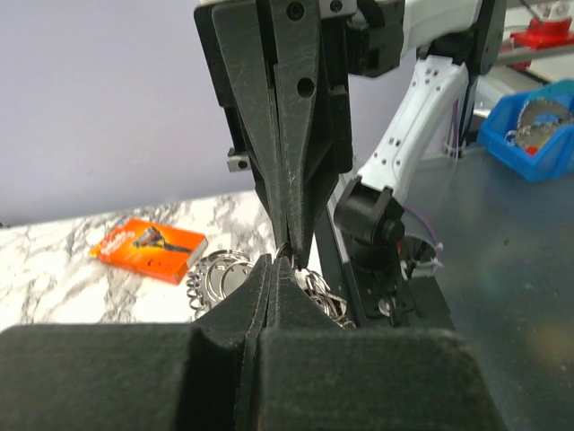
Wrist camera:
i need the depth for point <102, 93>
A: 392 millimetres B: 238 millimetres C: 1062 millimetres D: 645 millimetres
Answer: D
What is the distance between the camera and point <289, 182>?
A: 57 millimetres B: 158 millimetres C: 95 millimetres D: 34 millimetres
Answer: B
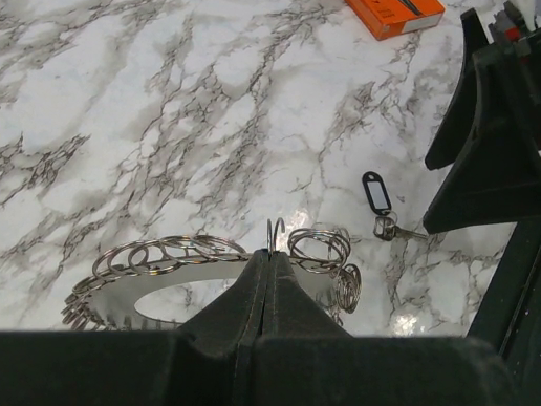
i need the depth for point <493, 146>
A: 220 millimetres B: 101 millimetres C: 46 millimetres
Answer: A
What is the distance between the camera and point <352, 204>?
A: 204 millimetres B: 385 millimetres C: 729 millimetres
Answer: B
